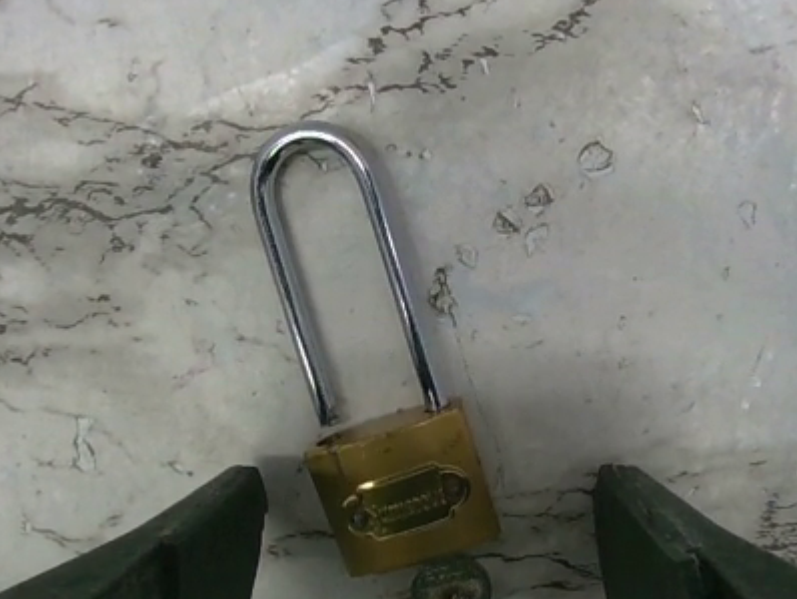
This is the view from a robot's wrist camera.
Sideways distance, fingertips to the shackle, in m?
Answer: Left: 0.019 m
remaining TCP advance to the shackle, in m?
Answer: About 0.037 m
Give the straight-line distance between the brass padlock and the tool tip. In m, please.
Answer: About 0.009 m
